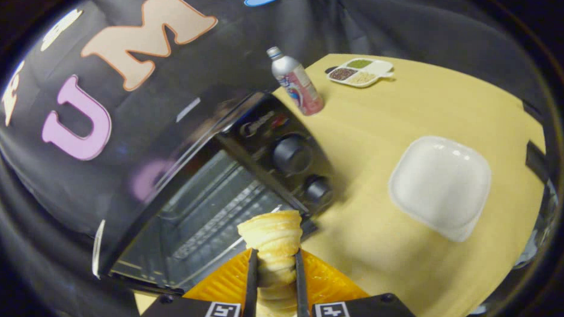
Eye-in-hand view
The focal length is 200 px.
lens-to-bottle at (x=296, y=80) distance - 39.0 centimetres
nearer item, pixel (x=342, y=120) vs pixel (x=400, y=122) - pixel (x=400, y=122)
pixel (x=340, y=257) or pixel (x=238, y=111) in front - pixel (x=238, y=111)
